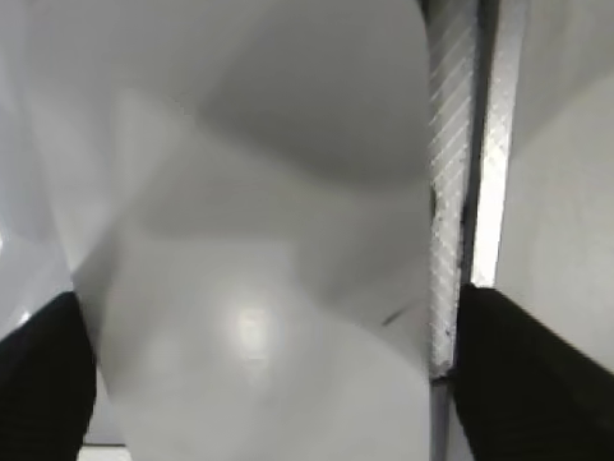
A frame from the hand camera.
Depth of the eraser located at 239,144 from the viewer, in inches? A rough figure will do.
Looks like 4 in.
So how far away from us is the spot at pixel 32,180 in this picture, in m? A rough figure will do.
Maybe 0.14 m.
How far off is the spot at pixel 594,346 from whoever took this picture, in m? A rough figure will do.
Roughly 0.17 m from the viewpoint.
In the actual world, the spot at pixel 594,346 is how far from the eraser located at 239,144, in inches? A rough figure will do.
Around 5 in.
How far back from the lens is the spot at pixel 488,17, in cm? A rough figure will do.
Looks like 12 cm.
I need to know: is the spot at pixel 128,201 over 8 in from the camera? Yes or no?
no
